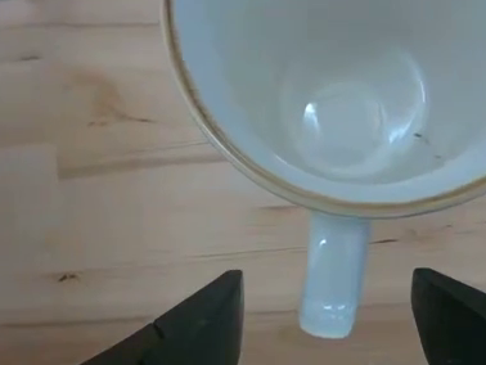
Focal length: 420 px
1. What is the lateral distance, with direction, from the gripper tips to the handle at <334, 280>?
0.1 cm right.
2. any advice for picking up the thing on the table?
Grip it gently by the handle and keep it level, since it may chip if knocked.
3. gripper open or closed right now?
It's open
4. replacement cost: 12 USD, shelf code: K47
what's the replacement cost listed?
The replacement cost is 12 USD.
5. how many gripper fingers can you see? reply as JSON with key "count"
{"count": 2}
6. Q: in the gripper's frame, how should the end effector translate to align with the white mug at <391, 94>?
3.9 cm right; 3.8 cm up.
